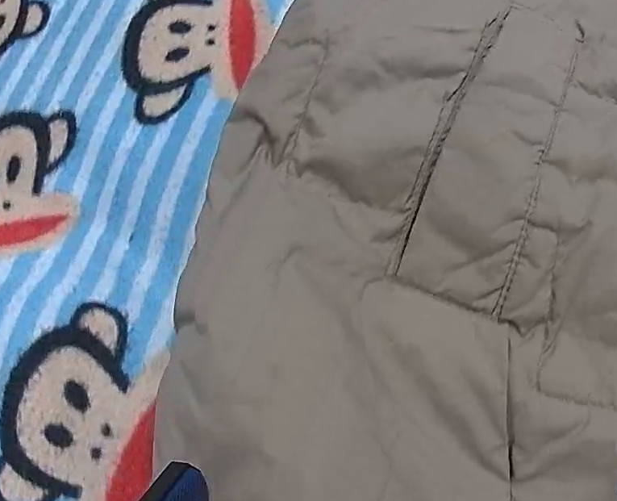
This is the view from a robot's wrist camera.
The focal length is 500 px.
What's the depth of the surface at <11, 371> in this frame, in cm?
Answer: 15.0 cm
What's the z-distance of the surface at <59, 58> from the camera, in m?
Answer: 0.203 m
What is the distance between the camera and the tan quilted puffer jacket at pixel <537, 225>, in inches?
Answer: 6.1 in
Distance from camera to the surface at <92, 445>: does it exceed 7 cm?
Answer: yep
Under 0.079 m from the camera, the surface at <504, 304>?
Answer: nope
